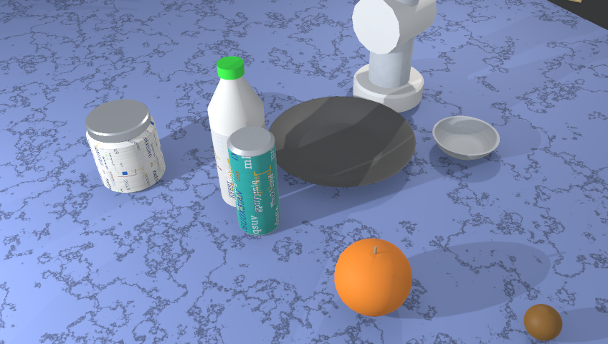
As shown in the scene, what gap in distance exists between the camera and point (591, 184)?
2.391 ft

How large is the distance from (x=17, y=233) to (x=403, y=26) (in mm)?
578

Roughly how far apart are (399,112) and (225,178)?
32.1cm

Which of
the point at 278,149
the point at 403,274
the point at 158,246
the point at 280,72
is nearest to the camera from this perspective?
the point at 403,274

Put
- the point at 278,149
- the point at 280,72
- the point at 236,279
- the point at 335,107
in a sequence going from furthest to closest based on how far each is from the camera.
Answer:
1. the point at 280,72
2. the point at 335,107
3. the point at 278,149
4. the point at 236,279

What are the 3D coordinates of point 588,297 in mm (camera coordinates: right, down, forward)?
(310, 137, 594)

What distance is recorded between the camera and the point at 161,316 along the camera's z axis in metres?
0.587

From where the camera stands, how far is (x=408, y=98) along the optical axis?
846mm

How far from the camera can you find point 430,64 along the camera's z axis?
97.6 centimetres

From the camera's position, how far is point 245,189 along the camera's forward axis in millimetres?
618

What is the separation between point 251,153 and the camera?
1.918 feet

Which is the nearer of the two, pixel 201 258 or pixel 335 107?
pixel 201 258

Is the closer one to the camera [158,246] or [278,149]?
[158,246]

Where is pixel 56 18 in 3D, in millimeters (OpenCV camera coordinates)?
(-525, -326, 1153)

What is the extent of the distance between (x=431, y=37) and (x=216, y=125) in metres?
0.583

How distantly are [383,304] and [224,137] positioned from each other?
261 millimetres

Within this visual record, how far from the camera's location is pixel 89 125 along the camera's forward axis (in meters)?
0.684

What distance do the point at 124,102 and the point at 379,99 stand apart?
1.236 feet

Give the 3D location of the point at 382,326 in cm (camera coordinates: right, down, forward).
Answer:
(8.2, 16.2, 57.2)

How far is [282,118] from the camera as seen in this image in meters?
0.823

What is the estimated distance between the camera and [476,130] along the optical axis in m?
0.802

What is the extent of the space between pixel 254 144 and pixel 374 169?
0.220 m
